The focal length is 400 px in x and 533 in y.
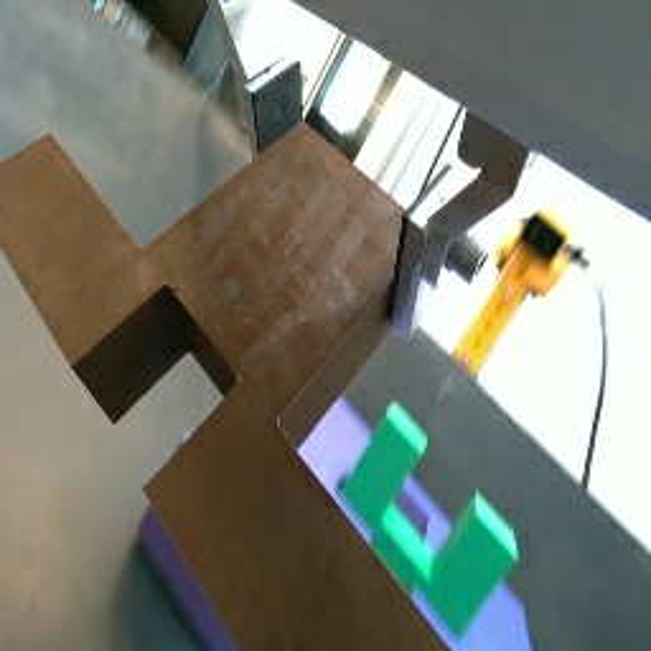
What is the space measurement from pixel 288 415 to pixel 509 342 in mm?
1516

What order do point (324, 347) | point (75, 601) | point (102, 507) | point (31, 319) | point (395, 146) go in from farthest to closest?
point (395, 146) > point (31, 319) > point (102, 507) > point (75, 601) > point (324, 347)

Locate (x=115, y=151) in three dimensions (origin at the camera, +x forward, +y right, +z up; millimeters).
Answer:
(434, -223, 144)

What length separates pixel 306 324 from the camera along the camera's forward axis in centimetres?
10.7

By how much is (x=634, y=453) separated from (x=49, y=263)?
1.64 meters

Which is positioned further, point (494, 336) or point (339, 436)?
point (494, 336)

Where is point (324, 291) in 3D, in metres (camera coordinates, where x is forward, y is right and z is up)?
(0.112, 0.002, 0.007)

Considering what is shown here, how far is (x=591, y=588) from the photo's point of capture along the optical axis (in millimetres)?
396

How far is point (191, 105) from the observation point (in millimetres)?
573

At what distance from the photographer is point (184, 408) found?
0.33m

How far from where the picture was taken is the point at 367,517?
0.27m

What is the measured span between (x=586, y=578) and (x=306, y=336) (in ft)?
1.46

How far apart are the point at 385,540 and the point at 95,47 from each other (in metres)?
0.47

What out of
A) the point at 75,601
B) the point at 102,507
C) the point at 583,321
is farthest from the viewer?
the point at 583,321

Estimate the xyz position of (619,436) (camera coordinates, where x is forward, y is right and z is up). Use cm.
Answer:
(129.1, 98.9, -27.4)

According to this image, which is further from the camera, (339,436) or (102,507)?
(339,436)

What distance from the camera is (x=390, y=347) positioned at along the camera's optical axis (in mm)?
483

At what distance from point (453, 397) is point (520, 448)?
0.08 meters

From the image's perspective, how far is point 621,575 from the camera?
0.39 meters

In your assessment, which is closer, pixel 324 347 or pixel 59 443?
pixel 324 347

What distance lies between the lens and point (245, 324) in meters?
0.11

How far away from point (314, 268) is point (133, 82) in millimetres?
466

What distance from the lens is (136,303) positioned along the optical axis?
0.11 metres
